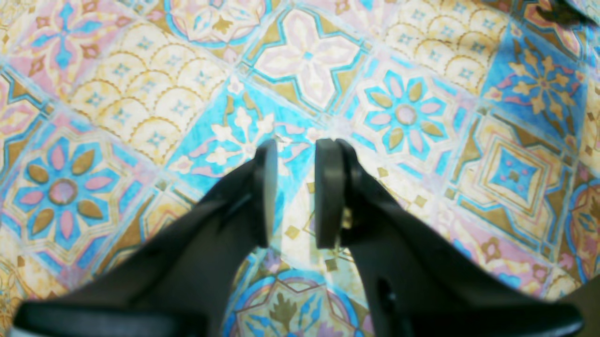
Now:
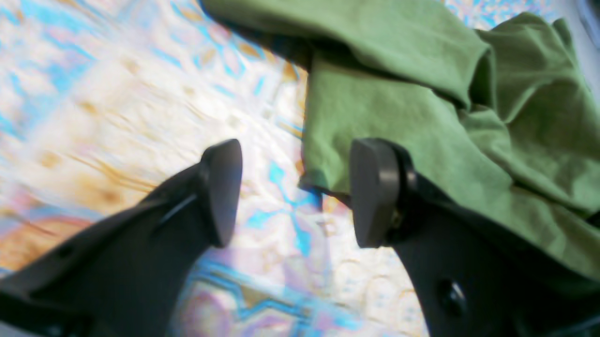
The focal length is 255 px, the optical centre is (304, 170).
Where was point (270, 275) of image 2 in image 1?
[339, 15]
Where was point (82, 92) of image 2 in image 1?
out of view
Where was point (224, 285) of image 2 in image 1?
[308, 13]
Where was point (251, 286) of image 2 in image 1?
[325, 18]
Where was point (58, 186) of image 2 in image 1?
out of view
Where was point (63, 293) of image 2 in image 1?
on the gripper
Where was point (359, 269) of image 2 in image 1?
[412, 30]
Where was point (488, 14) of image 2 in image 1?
out of view
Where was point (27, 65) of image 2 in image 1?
out of view
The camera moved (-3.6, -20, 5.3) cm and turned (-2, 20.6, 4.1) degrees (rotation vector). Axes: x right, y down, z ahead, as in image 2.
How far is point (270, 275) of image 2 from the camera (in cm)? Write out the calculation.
In image 1: (339, 15)
Lens distortion: small
Without the rotation = (339, 15) rotated by (2, -20.6, -4.1) degrees = (234, 0)
Shift in y = 0 − 275 = -275 px
Pixels from centre = 0 − 170 = -170 px
Depth = (focal length × move down − pixels from centre × move ahead) ÷ shift = (255 × (-20) − (-170) × 5.3) ÷ (-275) = (-5100 − (-901)) ÷ (-275) = -4199 ÷ (-275) = 15.3 cm
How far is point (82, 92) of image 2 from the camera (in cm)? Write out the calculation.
In image 1: out of view, so can't triangulate
Depth by eye ≈ 13.8 cm
